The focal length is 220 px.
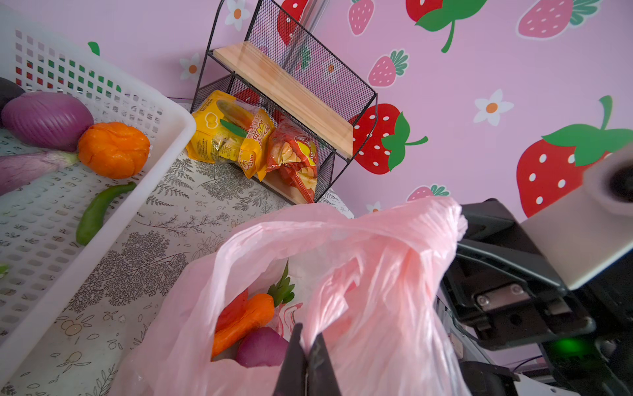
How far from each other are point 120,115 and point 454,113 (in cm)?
62.4

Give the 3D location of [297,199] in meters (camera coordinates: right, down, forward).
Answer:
(-0.023, -0.017, 0.502)

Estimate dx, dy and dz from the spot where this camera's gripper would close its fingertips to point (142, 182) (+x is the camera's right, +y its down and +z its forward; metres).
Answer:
(-0.169, -0.076, 0.134)

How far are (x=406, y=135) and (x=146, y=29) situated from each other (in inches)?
22.57

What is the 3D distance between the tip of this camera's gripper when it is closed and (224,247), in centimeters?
6.6

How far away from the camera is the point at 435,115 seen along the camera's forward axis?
1.676ft

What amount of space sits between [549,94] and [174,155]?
0.638 meters

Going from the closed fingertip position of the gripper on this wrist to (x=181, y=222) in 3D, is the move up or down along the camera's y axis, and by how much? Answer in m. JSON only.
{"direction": "up", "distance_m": 0.029}

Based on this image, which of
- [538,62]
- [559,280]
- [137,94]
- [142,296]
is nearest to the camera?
[559,280]

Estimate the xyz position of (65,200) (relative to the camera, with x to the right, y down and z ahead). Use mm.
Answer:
(-291, -10, 266)

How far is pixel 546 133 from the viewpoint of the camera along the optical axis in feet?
1.384

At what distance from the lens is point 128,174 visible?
0.976 ft

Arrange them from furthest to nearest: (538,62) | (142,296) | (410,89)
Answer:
(410,89) → (538,62) → (142,296)

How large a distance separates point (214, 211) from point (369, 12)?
56.0 cm

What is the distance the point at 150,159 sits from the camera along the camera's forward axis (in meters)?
0.326

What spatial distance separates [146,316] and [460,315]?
31.5cm

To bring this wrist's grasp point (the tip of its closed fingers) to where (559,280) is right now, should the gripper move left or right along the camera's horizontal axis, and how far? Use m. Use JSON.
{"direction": "right", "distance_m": 0.153}

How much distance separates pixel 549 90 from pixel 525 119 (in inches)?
1.98

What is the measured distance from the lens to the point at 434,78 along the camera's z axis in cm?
49.4

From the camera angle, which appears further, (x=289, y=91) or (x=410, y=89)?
(x=410, y=89)

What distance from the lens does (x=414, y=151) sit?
1.825 ft

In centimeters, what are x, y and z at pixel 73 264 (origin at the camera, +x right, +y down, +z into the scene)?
(-17.4, 3.9, 16.3)

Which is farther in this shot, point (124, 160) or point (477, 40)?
point (477, 40)

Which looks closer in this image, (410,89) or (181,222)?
(181,222)

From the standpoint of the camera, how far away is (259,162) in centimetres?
41.5

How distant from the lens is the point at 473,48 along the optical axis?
1.461 feet

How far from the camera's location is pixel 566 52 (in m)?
0.382
